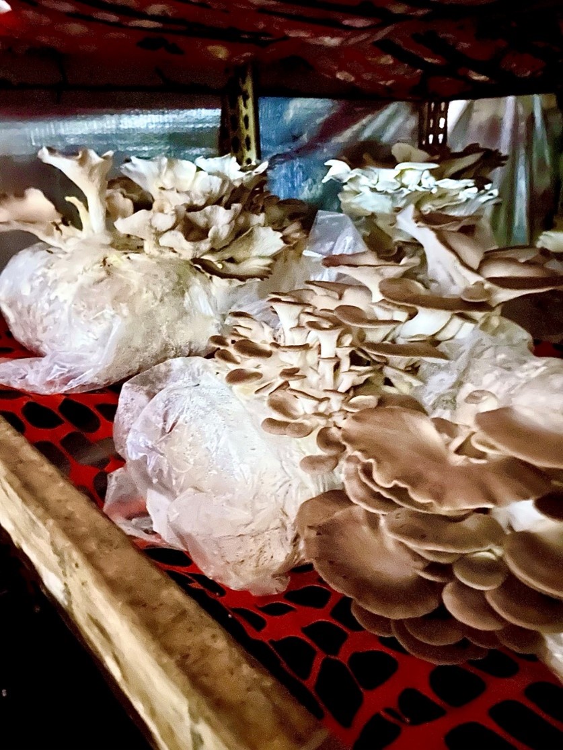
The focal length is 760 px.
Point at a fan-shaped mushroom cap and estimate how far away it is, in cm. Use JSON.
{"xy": [434, 463], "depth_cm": 42.9}
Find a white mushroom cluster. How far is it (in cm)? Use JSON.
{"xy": [414, 187], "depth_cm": 71.9}
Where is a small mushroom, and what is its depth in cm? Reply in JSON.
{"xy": [444, 532], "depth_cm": 43.0}
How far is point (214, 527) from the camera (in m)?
0.547
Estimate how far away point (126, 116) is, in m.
1.019
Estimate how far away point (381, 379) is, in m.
0.569
